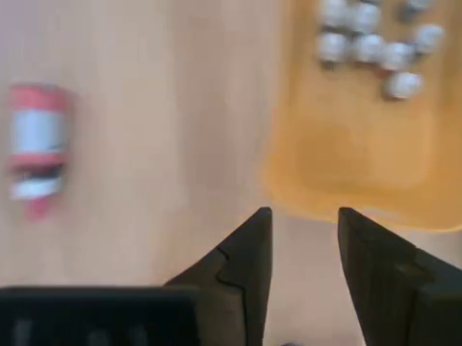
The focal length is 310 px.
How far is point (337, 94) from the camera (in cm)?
25.7
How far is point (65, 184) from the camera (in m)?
0.296
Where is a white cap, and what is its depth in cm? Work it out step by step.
Position in the image: (370, 43)
Edge pixels: (353, 49), (383, 49)
Span in the image = 383 - 353 = 30 px
True span: about 2.4 cm
Distance from the camera = focal length * true span / span in the image = 310 * 2.4 / 30 = 24.8 cm
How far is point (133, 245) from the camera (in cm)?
29.4
